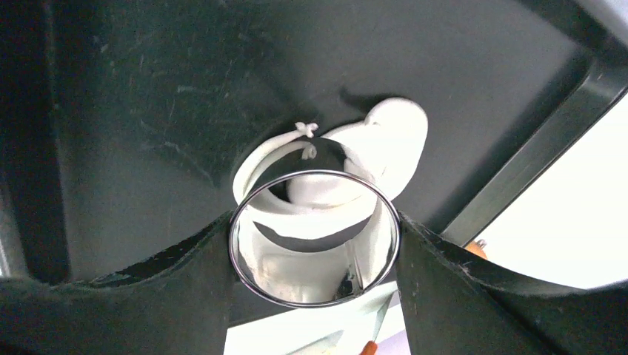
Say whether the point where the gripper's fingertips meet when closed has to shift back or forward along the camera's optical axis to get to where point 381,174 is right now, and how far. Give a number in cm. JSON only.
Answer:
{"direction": "forward", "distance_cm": 4.3}

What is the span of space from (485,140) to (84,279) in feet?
0.868

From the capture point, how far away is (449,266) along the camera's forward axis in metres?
0.082

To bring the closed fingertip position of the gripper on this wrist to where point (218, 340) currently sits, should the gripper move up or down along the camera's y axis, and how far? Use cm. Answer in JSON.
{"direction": "down", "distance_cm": 3.7}

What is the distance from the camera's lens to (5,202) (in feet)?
0.286

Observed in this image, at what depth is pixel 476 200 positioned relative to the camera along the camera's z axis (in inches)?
12.22

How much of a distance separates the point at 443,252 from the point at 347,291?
0.200 ft

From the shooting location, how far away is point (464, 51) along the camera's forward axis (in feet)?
0.524

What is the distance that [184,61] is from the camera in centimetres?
10.4

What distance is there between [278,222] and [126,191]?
0.070 m

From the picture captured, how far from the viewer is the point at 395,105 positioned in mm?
161

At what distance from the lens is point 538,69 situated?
0.202 meters

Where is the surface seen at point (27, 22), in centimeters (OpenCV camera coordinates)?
(-7.2, -3.9, 7.8)

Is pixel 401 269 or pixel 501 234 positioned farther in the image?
pixel 501 234

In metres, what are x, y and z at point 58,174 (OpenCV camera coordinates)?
(-0.089, -0.001, 0.109)

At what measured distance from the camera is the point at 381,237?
144 mm

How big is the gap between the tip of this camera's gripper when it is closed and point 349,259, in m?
0.029

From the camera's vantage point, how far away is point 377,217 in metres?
0.152

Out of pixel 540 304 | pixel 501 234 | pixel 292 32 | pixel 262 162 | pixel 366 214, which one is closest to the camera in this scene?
pixel 540 304

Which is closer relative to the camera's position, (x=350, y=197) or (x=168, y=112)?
(x=168, y=112)

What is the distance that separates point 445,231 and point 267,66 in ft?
0.936

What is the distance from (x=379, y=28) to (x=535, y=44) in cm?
11.5

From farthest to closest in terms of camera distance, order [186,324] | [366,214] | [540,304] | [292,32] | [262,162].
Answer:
[366,214], [262,162], [292,32], [186,324], [540,304]

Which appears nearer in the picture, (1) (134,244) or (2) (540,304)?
(2) (540,304)

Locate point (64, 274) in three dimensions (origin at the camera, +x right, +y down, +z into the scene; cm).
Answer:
(-11.2, 4.2, 14.0)

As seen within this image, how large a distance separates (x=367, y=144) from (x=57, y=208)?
0.136 m

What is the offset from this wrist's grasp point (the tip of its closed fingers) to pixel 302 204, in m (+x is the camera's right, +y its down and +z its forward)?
(-0.007, -0.004, 0.018)
